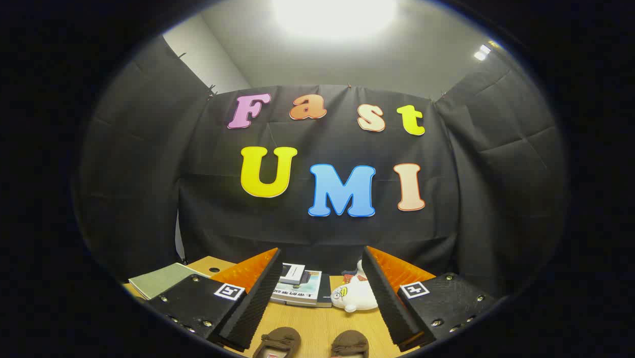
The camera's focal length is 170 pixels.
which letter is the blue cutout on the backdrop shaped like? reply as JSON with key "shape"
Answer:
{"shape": "letter M"}
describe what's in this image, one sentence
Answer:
A fisheye view from a gripper shows a wooden table with a white plush toy and a few other items, in front of a black cloth backdrop with colorful letters spelling "Fast UMI".
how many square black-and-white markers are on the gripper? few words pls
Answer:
Two markers
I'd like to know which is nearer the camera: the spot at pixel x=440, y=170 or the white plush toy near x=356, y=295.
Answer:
the white plush toy near x=356, y=295
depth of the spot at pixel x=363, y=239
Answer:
827 millimetres
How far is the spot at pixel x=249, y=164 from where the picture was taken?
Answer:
922 millimetres
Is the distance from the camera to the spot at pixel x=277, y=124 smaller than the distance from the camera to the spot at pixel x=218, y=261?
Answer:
no
